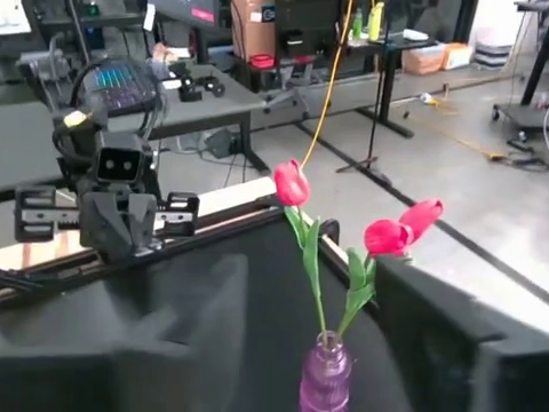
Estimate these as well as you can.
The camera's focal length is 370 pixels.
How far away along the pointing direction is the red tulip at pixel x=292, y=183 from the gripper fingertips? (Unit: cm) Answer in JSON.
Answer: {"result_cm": 28.4}
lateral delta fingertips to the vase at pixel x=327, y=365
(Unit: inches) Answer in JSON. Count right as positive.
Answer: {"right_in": 1.7}
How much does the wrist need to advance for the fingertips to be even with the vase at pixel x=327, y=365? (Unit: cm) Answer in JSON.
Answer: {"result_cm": 25.2}
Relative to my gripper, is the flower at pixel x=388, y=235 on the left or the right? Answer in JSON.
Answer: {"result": "right"}
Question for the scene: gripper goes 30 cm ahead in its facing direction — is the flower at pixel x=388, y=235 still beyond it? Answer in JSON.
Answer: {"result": false}
